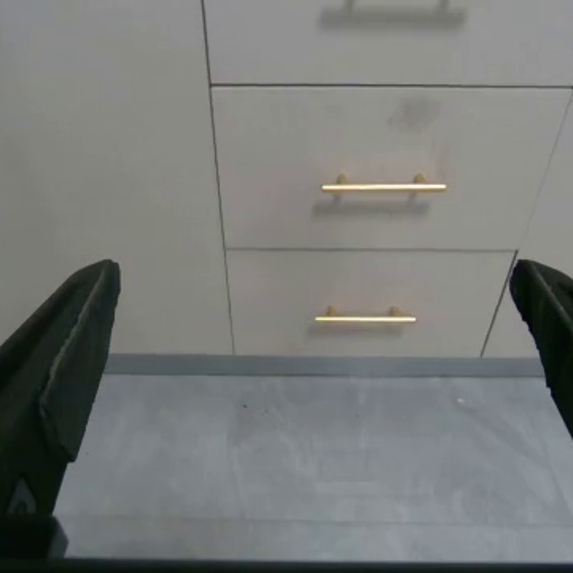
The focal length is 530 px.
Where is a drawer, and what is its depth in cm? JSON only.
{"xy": [288, 284], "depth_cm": 77.8}
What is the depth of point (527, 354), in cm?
87.0
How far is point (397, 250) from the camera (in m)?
0.734
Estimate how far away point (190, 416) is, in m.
0.889
